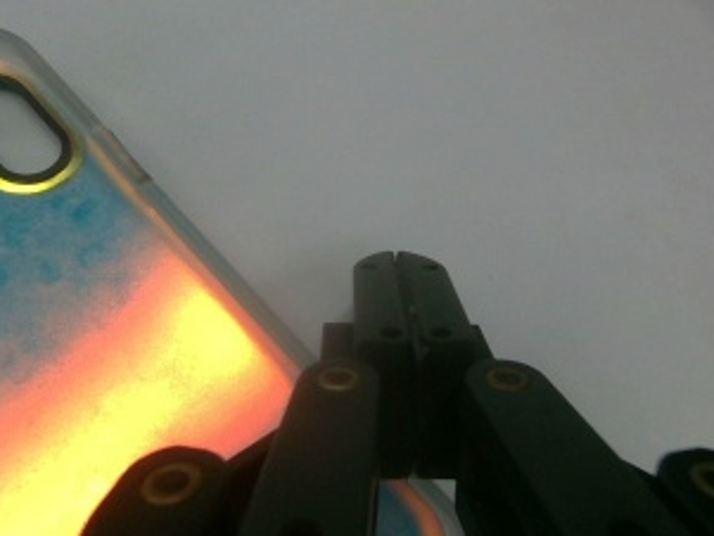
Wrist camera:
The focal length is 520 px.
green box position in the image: can't see any green box
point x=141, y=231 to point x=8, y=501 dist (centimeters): 5.4
